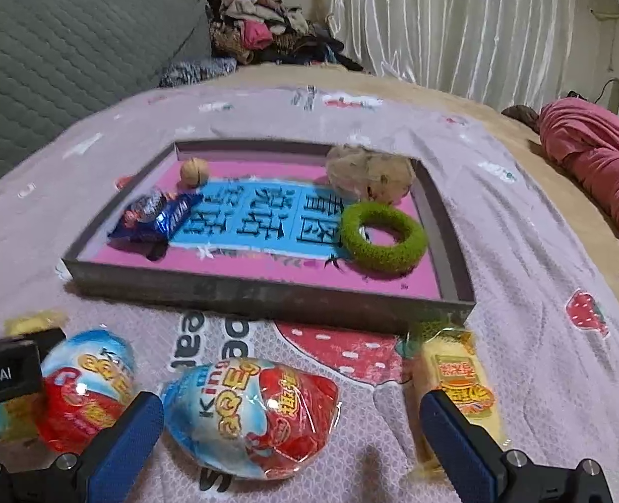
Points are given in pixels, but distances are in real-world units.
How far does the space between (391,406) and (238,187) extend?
0.838 ft

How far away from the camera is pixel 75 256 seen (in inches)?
7.86

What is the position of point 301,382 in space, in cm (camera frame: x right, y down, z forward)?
(-0.3, 5.1, 11.4)

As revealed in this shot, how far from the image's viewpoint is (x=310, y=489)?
0.352 feet

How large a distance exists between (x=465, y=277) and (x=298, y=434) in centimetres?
15.9

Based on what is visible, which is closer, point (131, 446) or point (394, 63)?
point (131, 446)

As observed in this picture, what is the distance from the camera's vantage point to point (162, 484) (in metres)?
0.101

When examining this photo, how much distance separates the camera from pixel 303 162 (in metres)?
0.361

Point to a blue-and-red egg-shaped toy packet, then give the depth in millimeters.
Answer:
[256, 418], 96 millimeters

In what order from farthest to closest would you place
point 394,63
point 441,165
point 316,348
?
point 394,63, point 441,165, point 316,348

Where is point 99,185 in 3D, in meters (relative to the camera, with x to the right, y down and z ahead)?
(-0.263, -0.096, 0.324)

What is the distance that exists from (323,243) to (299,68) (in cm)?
136.2

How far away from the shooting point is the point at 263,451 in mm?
93

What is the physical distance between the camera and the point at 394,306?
17.8 centimetres

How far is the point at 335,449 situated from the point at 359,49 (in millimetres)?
2473

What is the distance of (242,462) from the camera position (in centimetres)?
9.3

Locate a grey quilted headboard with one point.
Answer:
(19, 53)

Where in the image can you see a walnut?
[194,172]

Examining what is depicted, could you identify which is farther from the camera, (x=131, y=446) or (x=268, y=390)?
(x=268, y=390)

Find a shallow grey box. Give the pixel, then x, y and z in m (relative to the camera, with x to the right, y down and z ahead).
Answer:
(266, 295), at (-0.026, 0.026, 0.184)

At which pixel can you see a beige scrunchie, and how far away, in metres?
(370, 174), 0.270 metres

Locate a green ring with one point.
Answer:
(382, 238)

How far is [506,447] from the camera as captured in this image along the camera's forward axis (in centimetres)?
12.0
